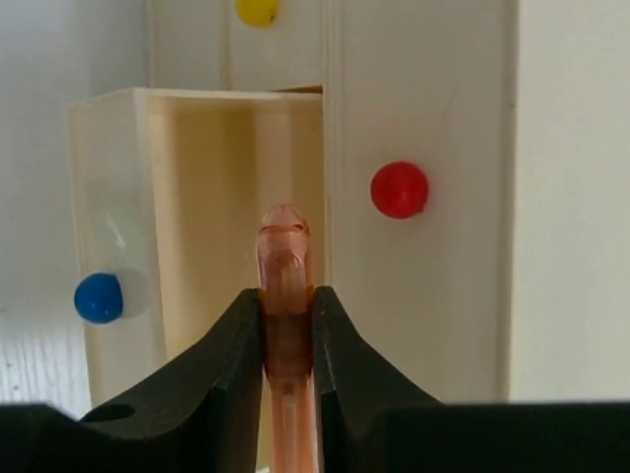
Depth estimate for the open drawer @ [213, 207], please. Answer in a sentence. The camera sees the open drawer @ [213, 207] at a depth of 21.4 centimetres.
Can you tell me which is farther away, the surface at [191, 137] or the translucent orange highlighter @ [285, 253]? Answer in a sentence. Checking the surface at [191, 137] against the translucent orange highlighter @ [285, 253], the farther from the camera turns out to be the surface at [191, 137].
the depth at the surface at [376, 347]? Answer in a sentence. The distance from the camera to the surface at [376, 347] is 21.5 centimetres.
The translucent orange highlighter @ [285, 253] is how far from the open drawer @ [213, 207]? Answer in a sentence. Measured in 3D, the distance from the open drawer @ [213, 207] to the translucent orange highlighter @ [285, 253] is 9.1 centimetres.
In this picture, how far from the camera is the surface at [525, 306]? Answer in a sentence. As far as I can tell, the surface at [525, 306] is 17.4 centimetres from the camera.
What is the depth value of the surface at [326, 13]? Answer in a sentence. The camera's distance to the surface at [326, 13] comes out to 21.3 centimetres.
Depth check: is the surface at [255, 358] in front of the surface at [453, 154] from the camera's point of view? Answer yes or no. Yes
